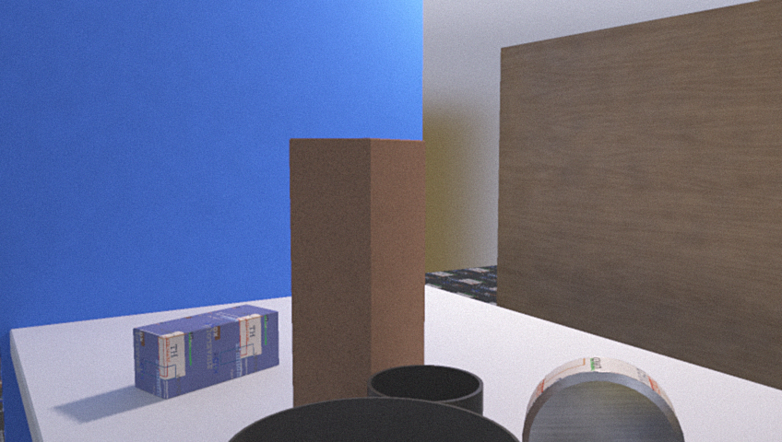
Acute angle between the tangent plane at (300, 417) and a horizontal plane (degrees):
90
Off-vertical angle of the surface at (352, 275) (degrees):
0
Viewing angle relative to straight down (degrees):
84
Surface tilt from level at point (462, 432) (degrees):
90
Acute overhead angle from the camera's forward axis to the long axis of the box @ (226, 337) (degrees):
40
